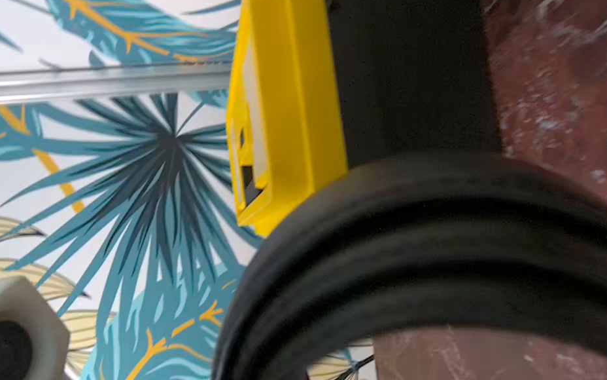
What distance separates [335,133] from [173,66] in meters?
0.438

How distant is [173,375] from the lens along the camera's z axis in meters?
0.661

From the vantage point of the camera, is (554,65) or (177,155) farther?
(177,155)

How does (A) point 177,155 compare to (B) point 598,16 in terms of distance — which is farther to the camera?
(A) point 177,155

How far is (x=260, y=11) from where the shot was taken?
0.302 meters

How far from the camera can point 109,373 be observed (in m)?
0.639

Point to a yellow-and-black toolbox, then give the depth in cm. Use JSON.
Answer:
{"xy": [290, 87], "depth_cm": 29.5}

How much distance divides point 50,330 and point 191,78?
0.570 meters

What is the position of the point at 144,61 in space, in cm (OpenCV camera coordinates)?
(-22.3, -16.7, 62.0)

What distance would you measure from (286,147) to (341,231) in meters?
0.216

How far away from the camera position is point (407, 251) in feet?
0.241

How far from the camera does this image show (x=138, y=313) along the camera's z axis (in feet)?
2.146

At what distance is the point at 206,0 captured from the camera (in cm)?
46.9

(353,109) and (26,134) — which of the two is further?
(26,134)

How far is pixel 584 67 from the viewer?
0.262 m

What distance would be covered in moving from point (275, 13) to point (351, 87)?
0.070 meters

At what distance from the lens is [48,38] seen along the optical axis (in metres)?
0.519

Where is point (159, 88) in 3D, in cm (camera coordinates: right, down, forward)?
(-21.4, -14.0, 65.6)
